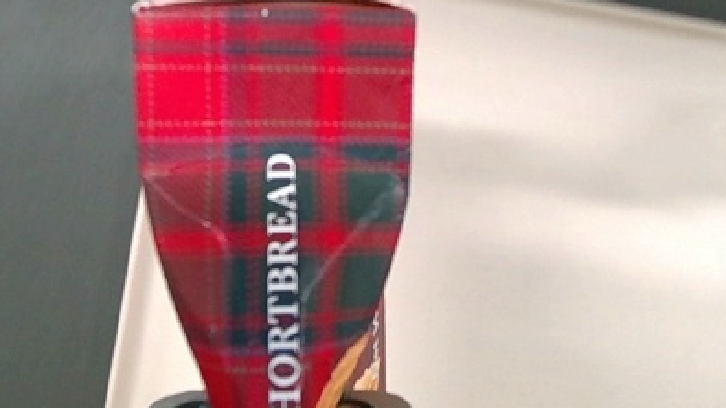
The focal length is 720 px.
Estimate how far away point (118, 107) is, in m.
0.337
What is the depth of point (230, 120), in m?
0.100
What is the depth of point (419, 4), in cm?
33.9
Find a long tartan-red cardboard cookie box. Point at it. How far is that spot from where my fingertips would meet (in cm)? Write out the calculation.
Where the fingertips would meet: at (283, 352), depth: about 16.3 cm
Long tartan-red cardboard cookie box: at (278, 226), depth: about 10.1 cm
Ahead = object depth - fingertip depth = 10.1 - 16.3 = -6.2 cm
Right of the fingertips: about 0.4 cm
Down from the fingertips: about -3.8 cm
Total distance = sqrt(ahead^2 + right^2 + down^2) = sqrt((-6.2)^2 + 0.4^2 + (-3.8)^2) = 7.3 cm
